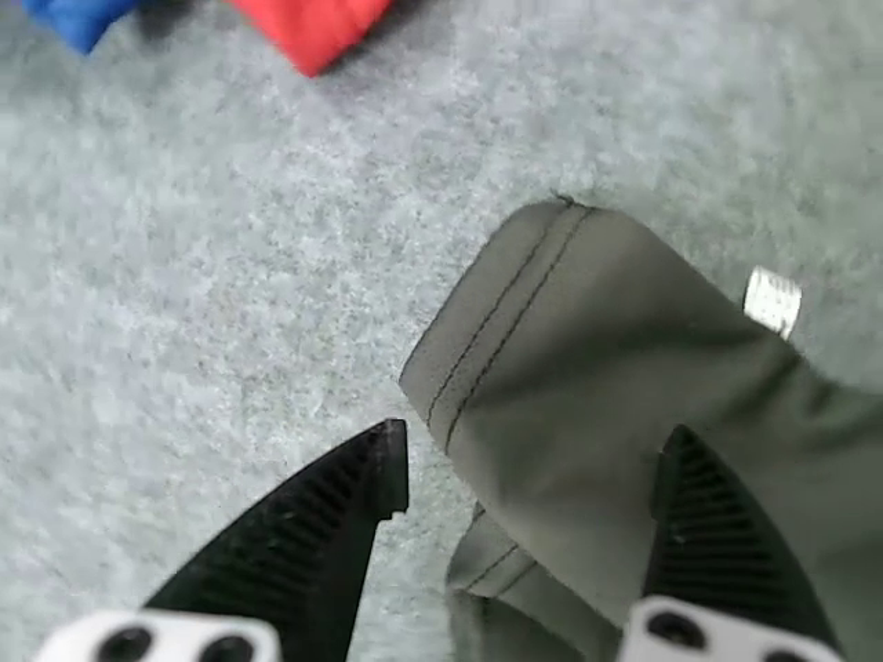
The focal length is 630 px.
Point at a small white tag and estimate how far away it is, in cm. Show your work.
Pixel: (774, 299)
Edge pixels: (745, 289), (797, 314)
Apparent span = √((797 - 745)² + (314 - 289)²) = 58 px
Physical span ≈ 1.5 cm
Depth = focal length · physical span / apparent span = 630 · 1.5 / 58 = 16.3 cm
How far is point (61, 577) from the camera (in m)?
0.188
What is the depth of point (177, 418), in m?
0.174
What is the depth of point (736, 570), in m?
0.086
